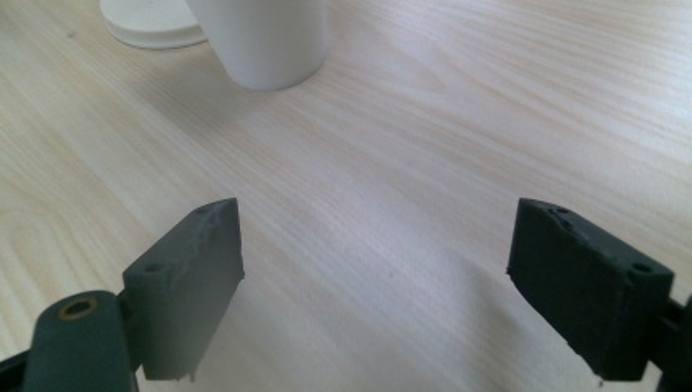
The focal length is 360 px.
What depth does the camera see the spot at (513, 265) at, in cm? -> 9 cm
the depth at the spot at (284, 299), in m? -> 0.12 m
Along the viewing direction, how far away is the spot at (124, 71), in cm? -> 20 cm
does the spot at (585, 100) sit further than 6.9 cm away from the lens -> yes
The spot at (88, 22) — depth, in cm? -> 22 cm
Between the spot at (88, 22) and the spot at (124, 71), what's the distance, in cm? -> 6 cm
